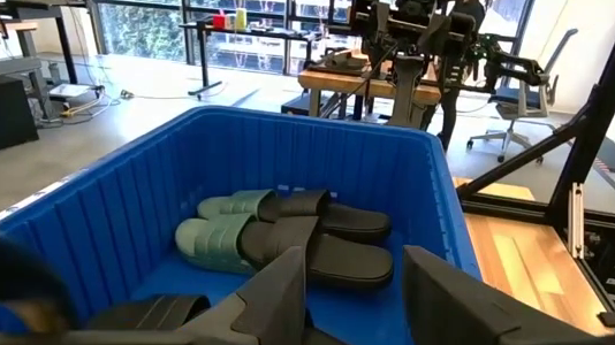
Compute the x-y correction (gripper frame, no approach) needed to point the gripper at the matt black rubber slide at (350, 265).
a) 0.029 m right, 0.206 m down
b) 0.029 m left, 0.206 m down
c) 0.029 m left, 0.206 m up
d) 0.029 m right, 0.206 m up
a

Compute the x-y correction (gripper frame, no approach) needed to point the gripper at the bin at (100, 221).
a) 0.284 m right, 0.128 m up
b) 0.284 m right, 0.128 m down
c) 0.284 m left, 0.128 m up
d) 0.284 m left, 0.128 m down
d

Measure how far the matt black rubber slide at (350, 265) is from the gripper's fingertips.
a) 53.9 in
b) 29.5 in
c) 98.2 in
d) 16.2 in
d

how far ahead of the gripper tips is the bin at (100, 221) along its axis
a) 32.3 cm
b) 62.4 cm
a

